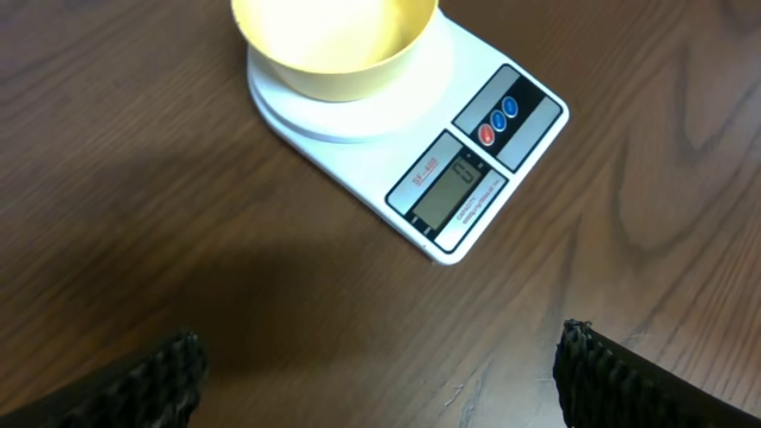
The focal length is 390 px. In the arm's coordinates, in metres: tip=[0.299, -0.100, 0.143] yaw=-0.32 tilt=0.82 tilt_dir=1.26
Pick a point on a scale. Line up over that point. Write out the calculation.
Scale: at (392, 131)
Spot straight below the gripper: (381, 356)
Gap right in the picture ≈ 0.006 m
Gap up in the picture ≈ 0.137 m
Picture right, in the arm's axes = (cos(yaw), sin(yaw)) = (cos(-0.32), sin(-0.32)) = (0.949, -0.315)
Picture up, in the arm's axes = (-sin(yaw), cos(yaw)) = (0.315, 0.949)
Move = gap right * picture right + gap up * picture up = 0.006 * (0.949, -0.315) + 0.137 * (0.315, 0.949) = (0.049, 0.128) m
New position = tip + move = (0.299, -0.100) + (0.049, 0.128) = (0.348, 0.028) m
Distance to move = sqrt(0.049^2 + 0.128^2) = 0.137 m
Lined up before the move (within 0.02 m)? 0.137 >= 0.02, so no
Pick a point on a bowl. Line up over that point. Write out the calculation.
Bowl: at (339, 43)
Spot straight below the gripper: (381, 356)
Gap right in the picture ≈ -0.031 m
Gap up in the picture ≈ 0.194 m
Picture right, in the arm's axes = (cos(yaw), sin(yaw)) = (cos(-0.32), sin(-0.32)) = (0.949, -0.315)
Picture up, in the arm's axes = (-sin(yaw), cos(yaw)) = (0.315, 0.949)
Move = gap right * picture right + gap up * picture up = -0.031 * (0.949, -0.315) + 0.194 * (0.315, 0.949) = (0.032, 0.194) m
New position = tip + move = (0.299, -0.100) + (0.032, 0.194) = (0.331, 0.094) m
Distance to move = sqrt(0.032^2 + 0.194^2) = 0.197 m
Lined up before the move (within 0.02 m)? 0.197 >= 0.02, so no
